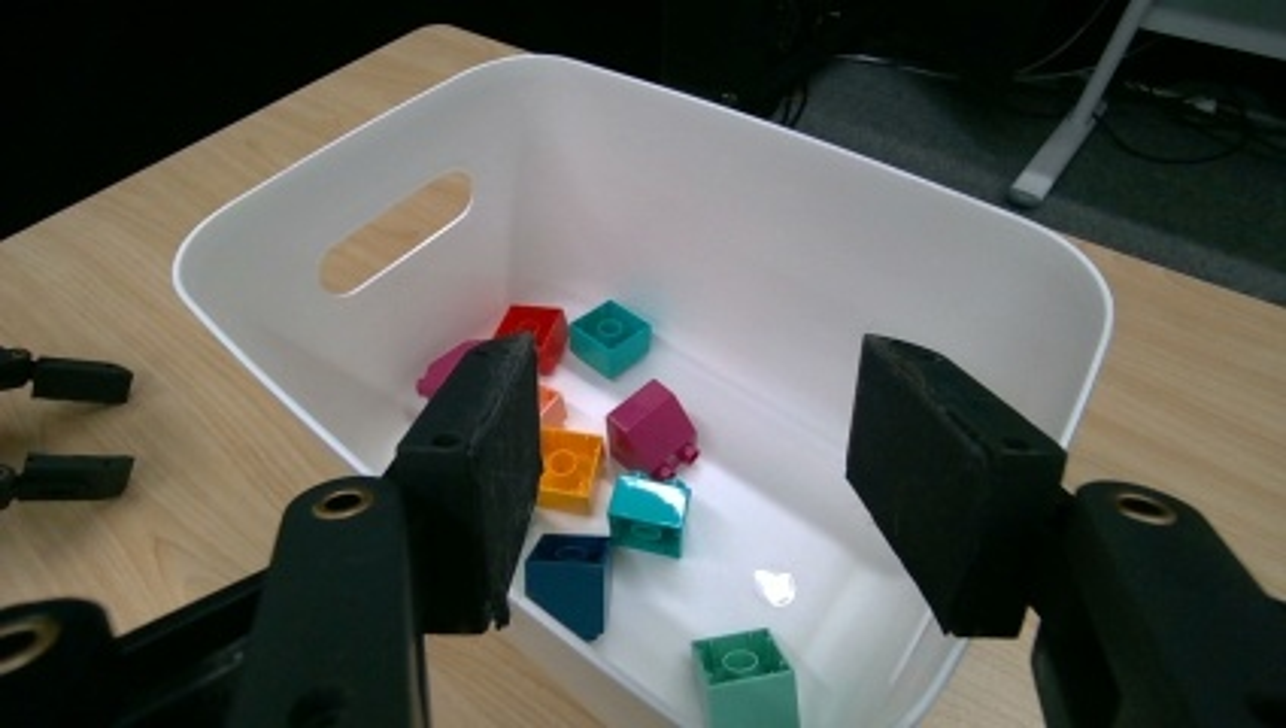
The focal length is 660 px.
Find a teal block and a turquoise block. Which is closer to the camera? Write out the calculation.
Teal block: pixel (611, 335), depth ≈ 34.9 cm
Turquoise block: pixel (650, 511), depth ≈ 27.0 cm
Comparison: 27.0 < 34.9
Closer to the camera: turquoise block
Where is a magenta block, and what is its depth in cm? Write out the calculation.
Pixel: (653, 426)
Opposite edges: (624, 400), (676, 470)
Size in pixels = √((676 - 624)² + (470 - 400)²) = 87 px
Physical size ≈ 4.2 cm
Distance = focal length × physical size / size in pixels = 660 × 4.2 / 87 = 31.9 cm
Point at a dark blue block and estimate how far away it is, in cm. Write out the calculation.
Pixel: (571, 580)
Opposite edges: (527, 583), (606, 589)
Size in pixels = √((606 - 527)² + (589 - 583)²) = 79 px
Physical size ≈ 3.1 cm
Distance = focal length × physical size / size in pixels = 660 × 3.1 / 79 = 25.9 cm
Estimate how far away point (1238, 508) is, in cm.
29.6
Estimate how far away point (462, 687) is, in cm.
26.6
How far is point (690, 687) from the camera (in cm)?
25.6
